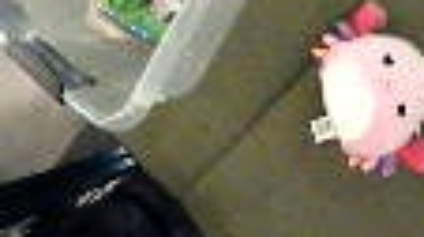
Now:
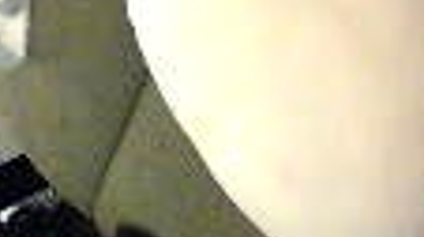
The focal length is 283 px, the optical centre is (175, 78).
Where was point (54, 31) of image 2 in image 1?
[216, 81]
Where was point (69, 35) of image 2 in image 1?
[228, 85]
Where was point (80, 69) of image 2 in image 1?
[229, 102]
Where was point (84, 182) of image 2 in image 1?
[197, 165]
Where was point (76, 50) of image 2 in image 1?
[231, 93]
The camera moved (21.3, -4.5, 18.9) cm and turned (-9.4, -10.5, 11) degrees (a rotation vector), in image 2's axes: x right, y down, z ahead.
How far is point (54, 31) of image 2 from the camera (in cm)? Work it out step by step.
Match in image 1: (216, 81)
Lens distortion: too large to triangulate
Depth by eye ≈ 19.6 cm
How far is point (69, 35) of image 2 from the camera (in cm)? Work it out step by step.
Match in image 1: (228, 85)
Lens distortion: too large to triangulate
Depth by eye ≈ 18.7 cm
